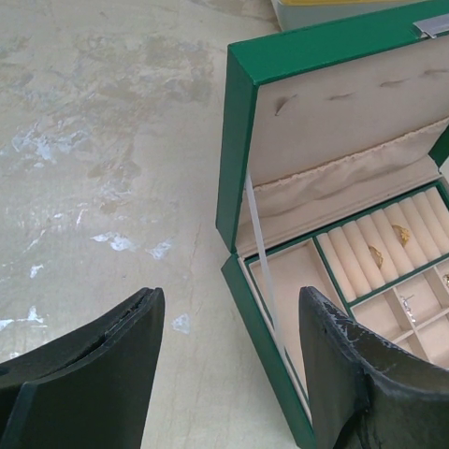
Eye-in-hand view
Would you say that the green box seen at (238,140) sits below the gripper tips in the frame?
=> no
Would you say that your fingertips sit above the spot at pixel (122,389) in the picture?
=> yes
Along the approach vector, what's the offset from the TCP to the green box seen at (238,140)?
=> 10.3 cm
